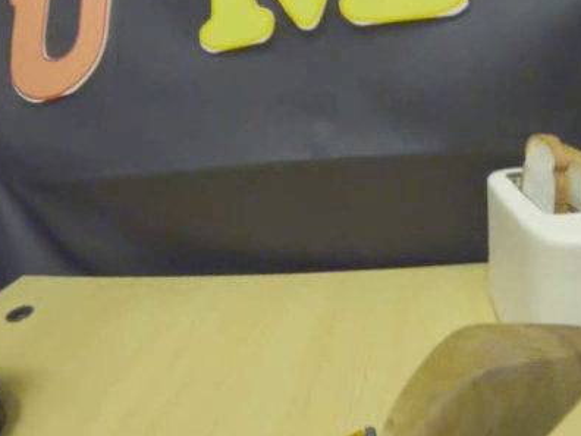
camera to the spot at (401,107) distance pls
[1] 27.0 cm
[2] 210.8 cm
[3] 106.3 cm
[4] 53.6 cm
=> 4
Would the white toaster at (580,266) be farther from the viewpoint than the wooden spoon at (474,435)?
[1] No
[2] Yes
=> 2
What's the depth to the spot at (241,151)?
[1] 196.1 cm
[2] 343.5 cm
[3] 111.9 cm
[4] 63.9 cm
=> 4
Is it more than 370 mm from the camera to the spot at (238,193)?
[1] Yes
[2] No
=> 1
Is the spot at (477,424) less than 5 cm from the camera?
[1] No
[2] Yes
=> 1
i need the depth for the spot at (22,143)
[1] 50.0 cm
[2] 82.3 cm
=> 2
